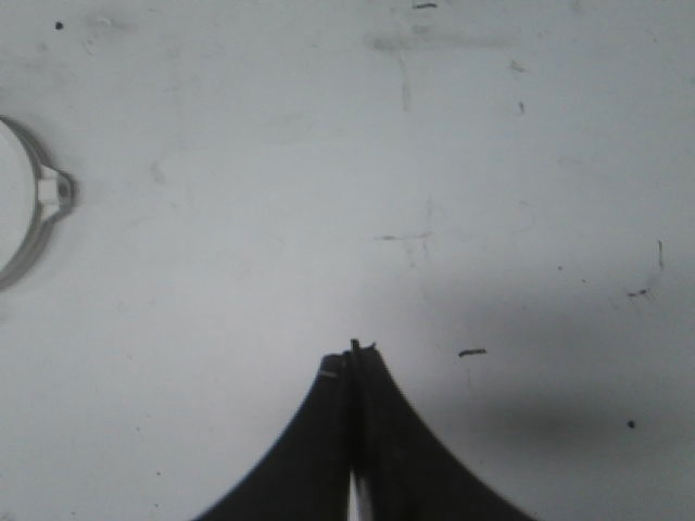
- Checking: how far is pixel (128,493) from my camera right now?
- 31.1cm
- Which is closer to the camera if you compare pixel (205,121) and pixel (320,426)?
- pixel (320,426)
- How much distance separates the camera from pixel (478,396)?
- 30.3cm
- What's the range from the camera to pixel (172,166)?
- 33.2cm
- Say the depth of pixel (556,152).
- 31.4cm
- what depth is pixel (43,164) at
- 33.3cm
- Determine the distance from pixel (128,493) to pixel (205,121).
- 22.5cm
